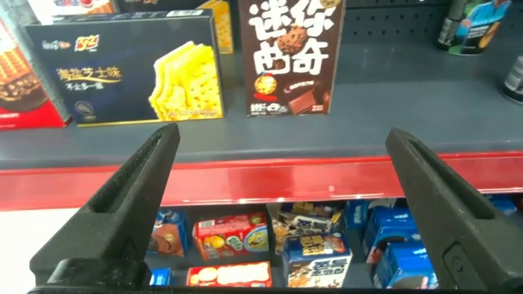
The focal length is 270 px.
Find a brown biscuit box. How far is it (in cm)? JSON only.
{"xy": [291, 28], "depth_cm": 23.6}
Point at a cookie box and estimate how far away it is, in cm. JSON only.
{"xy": [243, 274], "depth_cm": 49.5}
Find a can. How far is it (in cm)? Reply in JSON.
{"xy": [472, 20], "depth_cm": 38.9}
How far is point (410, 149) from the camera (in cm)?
10.3
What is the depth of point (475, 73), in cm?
37.7
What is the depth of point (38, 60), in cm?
26.0
